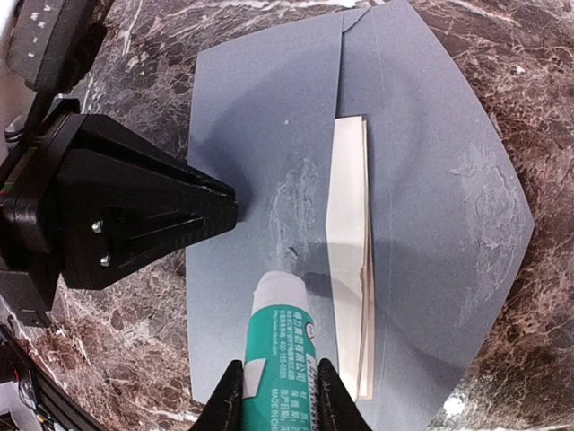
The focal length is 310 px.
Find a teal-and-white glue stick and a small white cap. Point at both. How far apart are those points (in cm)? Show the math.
Teal-and-white glue stick: pixel (280, 370), depth: about 7.6 cm
Small white cap: pixel (280, 287), depth: about 10.9 cm
Gap across the image: about 1.6 cm
Depth gap = 10.9 - 7.6 = 3.3 cm
Total distance = sqrt(gap across the image^2 + depth gap^2) = sqrt(1.6^2 + 3.3^2) = 3.7 cm
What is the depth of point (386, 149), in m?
0.124
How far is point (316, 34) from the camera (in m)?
0.140
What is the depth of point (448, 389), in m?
0.106
